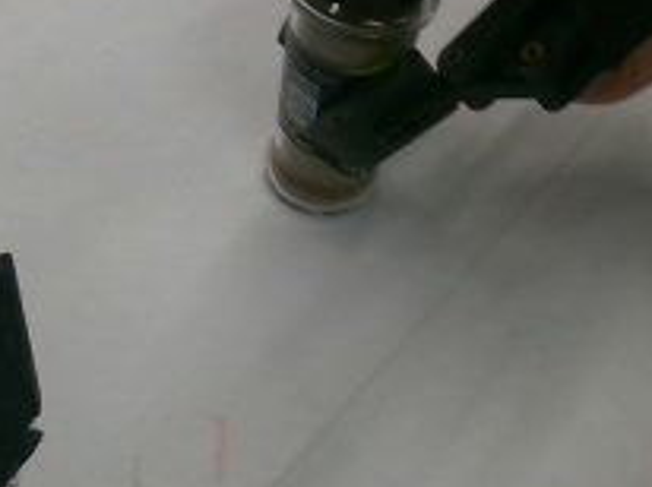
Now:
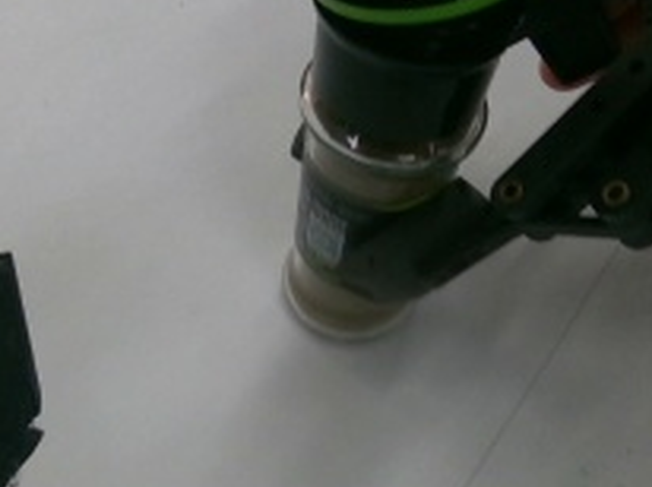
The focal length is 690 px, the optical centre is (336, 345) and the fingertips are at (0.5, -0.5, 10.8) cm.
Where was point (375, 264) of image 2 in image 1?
[340, 122]
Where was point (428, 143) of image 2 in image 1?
[390, 12]
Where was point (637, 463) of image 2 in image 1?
[561, 330]
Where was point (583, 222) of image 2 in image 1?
[509, 83]
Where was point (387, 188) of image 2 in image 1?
[355, 53]
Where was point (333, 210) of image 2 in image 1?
[309, 75]
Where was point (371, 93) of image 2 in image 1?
out of view
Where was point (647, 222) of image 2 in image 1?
[555, 82]
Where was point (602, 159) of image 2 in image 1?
[524, 27]
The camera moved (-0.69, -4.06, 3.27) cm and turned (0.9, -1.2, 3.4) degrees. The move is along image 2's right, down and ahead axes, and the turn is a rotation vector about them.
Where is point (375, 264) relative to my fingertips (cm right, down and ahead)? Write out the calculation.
Match in image 1: (340, 122)
Lens distortion: small
With the camera's turn undone = (340, 122) rotated by (-0.9, 1.2, -3.4) degrees = (342, 134)
Parallax in y = 134 − 264 = -130 px
Pixels from centre = 134 − 345 = -211 px
Depth = (focal length × move down − pixels from centre × move ahead) / parallax = (690 × (-4.06) − (-211) × 3.27) / (-130) = (-2801.4 − (-689.97)) / (-130) = -2111.43 / (-130) = 16.2 cm
Right of the camera = (x − centre x) × depth / focal length = (375 − 336) × 16.2 / 690 = 0.9 cm
Down from the camera = (y − centre y) × depth / focal length = (264 − 345) × 16.2 / 690 = -1.9 cm
Offset = (right, down, depth) − fingertips = (0.9, -1.9, 16.2) − (0.5, -0.5, 10.8) = (0.4, -1.4, 5.4) cm
Would closing now pinch that exact spot? no
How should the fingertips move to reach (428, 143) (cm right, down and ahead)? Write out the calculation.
Match in image 1: (390, 12)
Lens distortion: small
With the camera's turn undone = (390, 12) rotated by (-0.9, 1.2, -3.4) degrees = (385, 22)
Parallax in y = 22 − 143 = -121 px
Pixels from centre = 22 − 345 = -323 px
Depth = (focal length × move down − pixels from centre × move ahead) / parallax = (690 × (-4.06) − (-323) × 3.27) / (-121) = (-2801.4 − (-1056.21)) / (-121) = -1745.19 / (-121) = 14.4 cm
Right of the camera = (x − centre x) × depth / focal length = (428 − 336) × 14.4 / 690 = 1.9 cm
Down from the camera = (y − centre y) × depth / focal length = (143 − 345) × 14.4 / 690 = -4.2 cm
Offset = (right, down, depth) − fingertips = (1.9, -4.2, 14.4) − (0.5, -0.5, 10.8) = (1.4, -3.7, 3.6) cm
Would closing now pinch that exact spot? no
